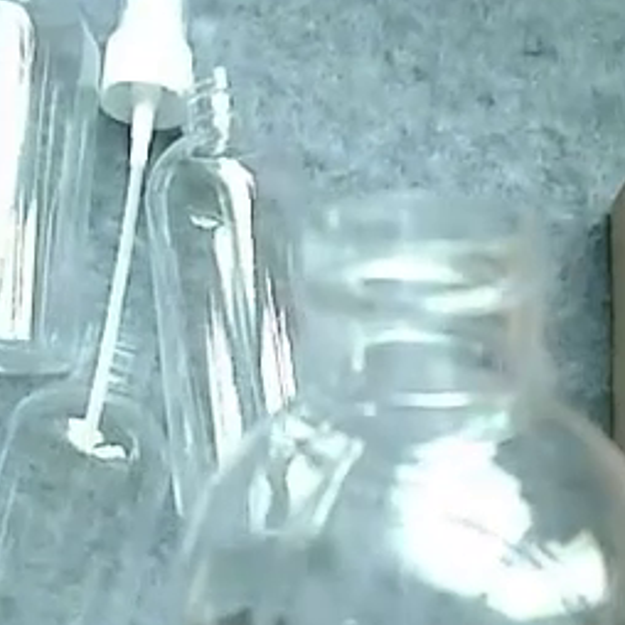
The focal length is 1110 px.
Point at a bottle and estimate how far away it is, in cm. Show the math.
Position in the image: (217, 227)
Edges: (157, 293), (289, 284)
Size in pixels = sqrt((289 - 157)^2 + (293 - 284)^2) = 132 px
Real size ≈ 3.5 cm
Distance = focal length * real size / size in pixels = 1110 * 3.5 / 132 = 29.4 cm
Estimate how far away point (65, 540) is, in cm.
28.4
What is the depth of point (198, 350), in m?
0.293
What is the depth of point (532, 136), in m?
0.308
